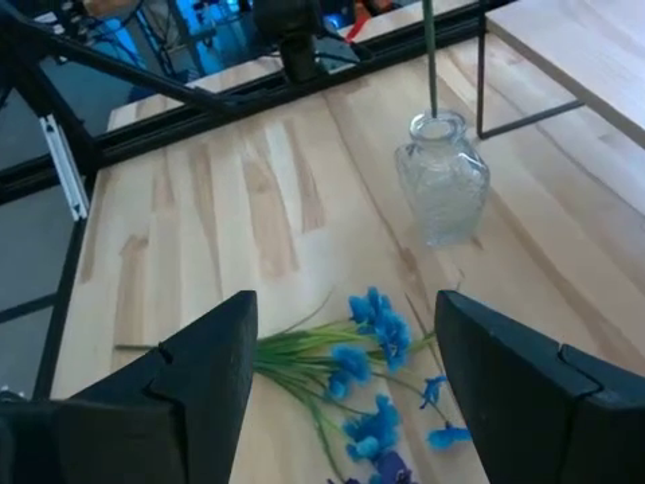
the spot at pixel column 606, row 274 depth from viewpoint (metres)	0.37
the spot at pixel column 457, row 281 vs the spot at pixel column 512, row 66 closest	spot at pixel column 457, row 281
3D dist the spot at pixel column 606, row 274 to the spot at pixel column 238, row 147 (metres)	0.47
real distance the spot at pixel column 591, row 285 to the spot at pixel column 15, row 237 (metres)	0.74
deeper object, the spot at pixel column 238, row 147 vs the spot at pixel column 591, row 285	spot at pixel column 238, row 147
